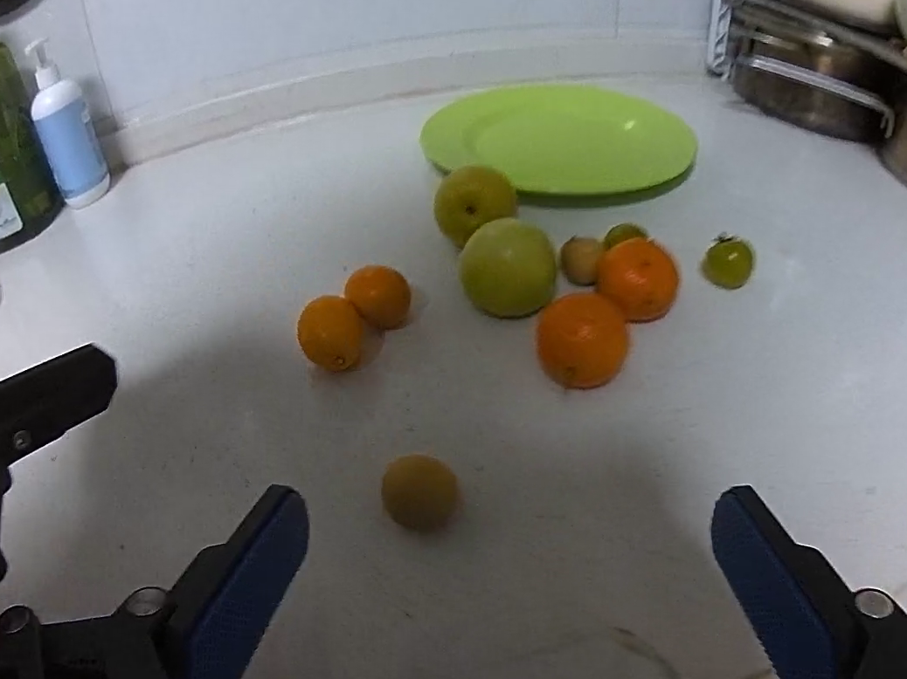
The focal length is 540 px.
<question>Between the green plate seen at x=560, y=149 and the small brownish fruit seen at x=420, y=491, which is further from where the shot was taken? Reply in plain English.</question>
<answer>As for the small brownish fruit seen at x=420, y=491 and the green plate seen at x=560, y=149, the farther away is the green plate.</answer>
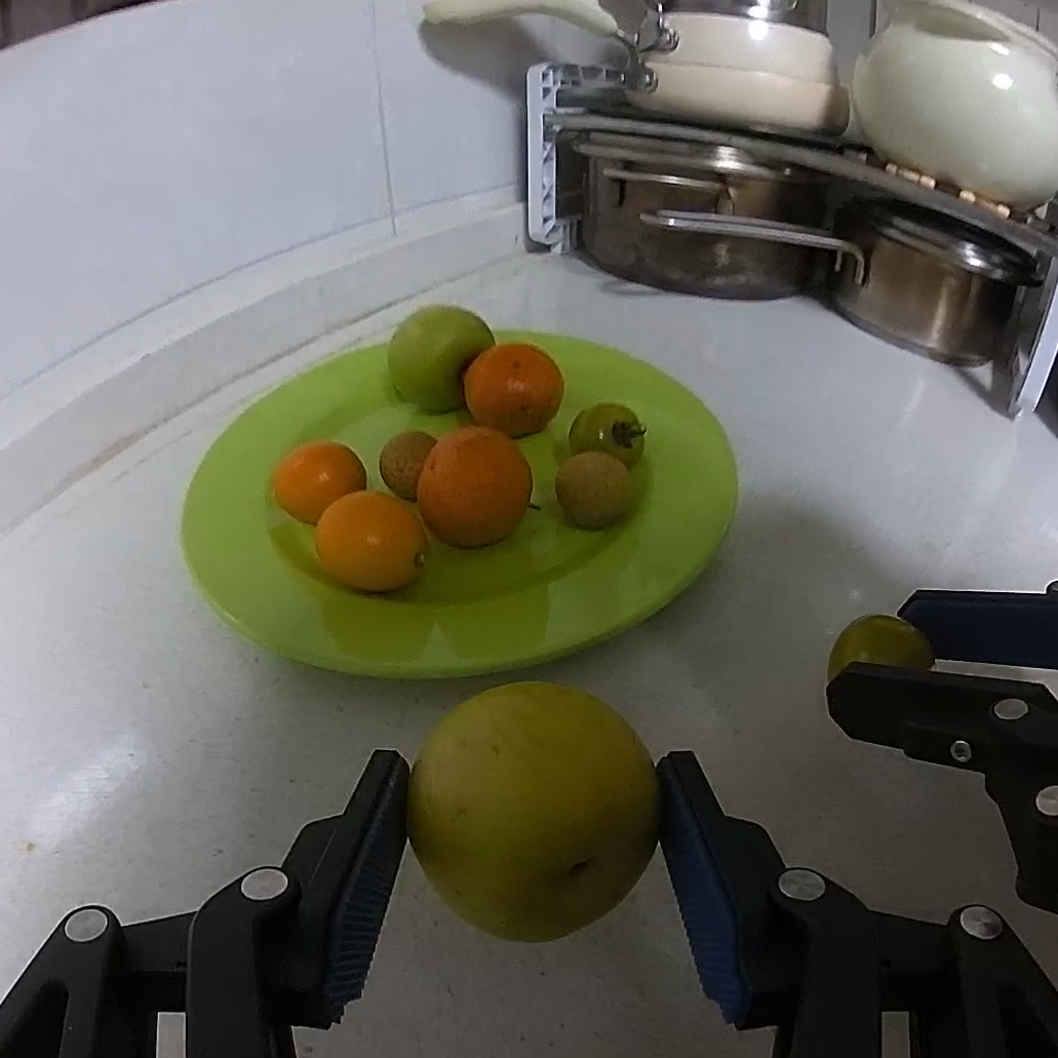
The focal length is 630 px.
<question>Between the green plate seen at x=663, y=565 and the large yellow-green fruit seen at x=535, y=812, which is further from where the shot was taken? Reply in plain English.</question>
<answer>As for the large yellow-green fruit seen at x=535, y=812 and the green plate seen at x=663, y=565, the farther away is the green plate.</answer>
